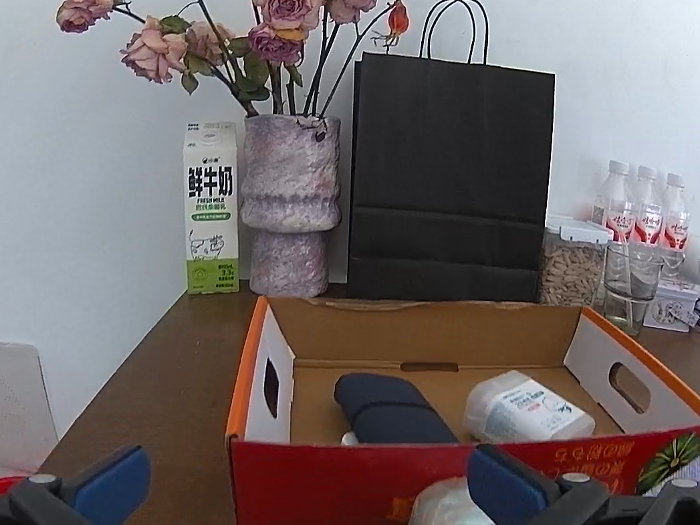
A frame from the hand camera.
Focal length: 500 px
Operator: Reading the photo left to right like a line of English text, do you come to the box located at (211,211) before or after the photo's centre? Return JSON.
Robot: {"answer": "before"}
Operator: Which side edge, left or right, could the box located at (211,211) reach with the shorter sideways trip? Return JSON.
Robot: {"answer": "left"}
